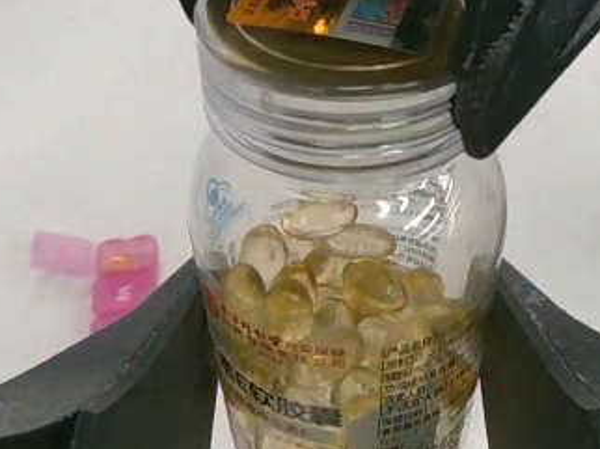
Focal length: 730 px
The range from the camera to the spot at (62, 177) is 0.561 metres.
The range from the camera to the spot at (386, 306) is 0.101 metres.
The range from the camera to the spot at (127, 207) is 0.543 metres.
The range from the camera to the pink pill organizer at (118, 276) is 0.484 metres.
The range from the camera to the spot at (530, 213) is 0.522 metres.
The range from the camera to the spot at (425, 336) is 0.105 metres.
